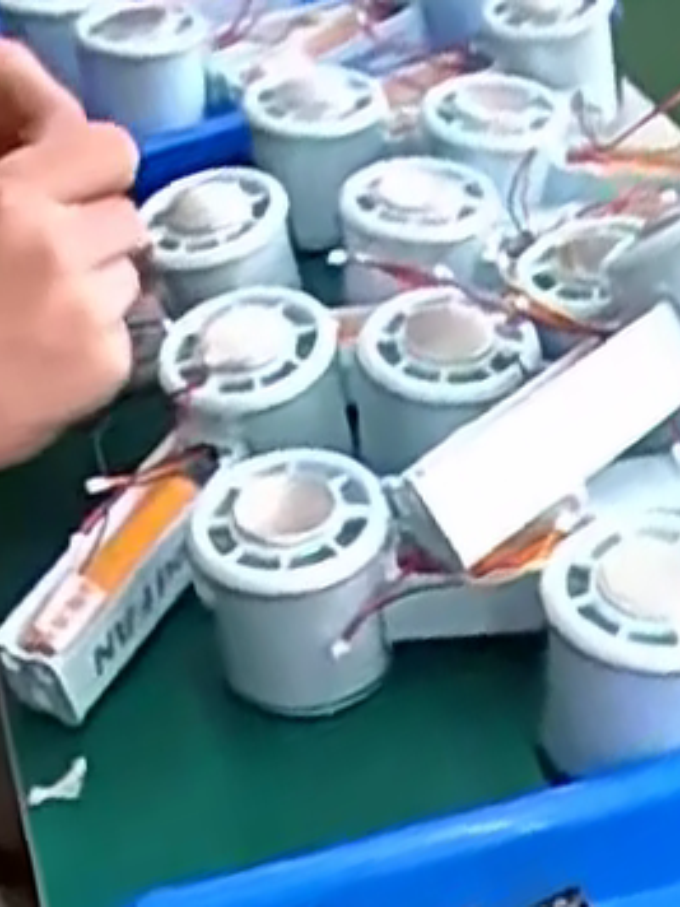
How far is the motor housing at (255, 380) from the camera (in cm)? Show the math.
Edge pixels: (157, 372), (341, 372)
Real size ≈ 6.1 cm
Apparent size = 341 − 157 = 184 px
Focal length ≈ 1620 px
Depth = focal length × real size ÷ apparent size = 1620 × 6.1 ÷ 184 = 53.7 cm
